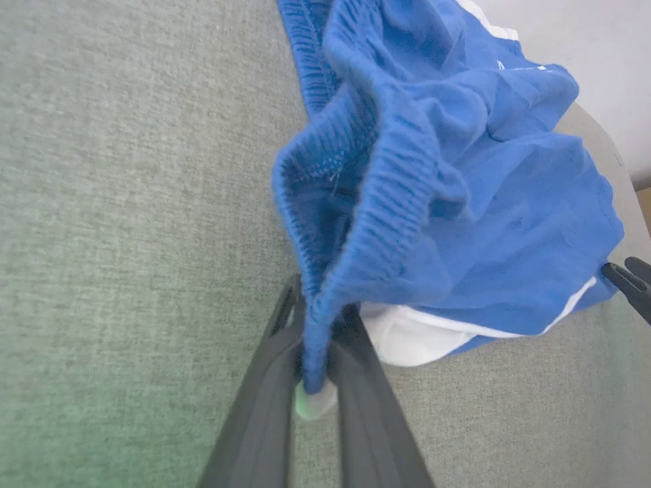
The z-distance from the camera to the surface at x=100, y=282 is 8.7cm.
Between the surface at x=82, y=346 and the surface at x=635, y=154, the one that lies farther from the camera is the surface at x=635, y=154.
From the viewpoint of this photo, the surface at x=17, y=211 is 8.0cm away.
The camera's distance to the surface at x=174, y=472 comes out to 9.0cm.
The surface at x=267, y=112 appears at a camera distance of 12.7cm.
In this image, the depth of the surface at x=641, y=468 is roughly 24.8cm.
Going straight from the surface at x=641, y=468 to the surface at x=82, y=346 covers 38.0cm.
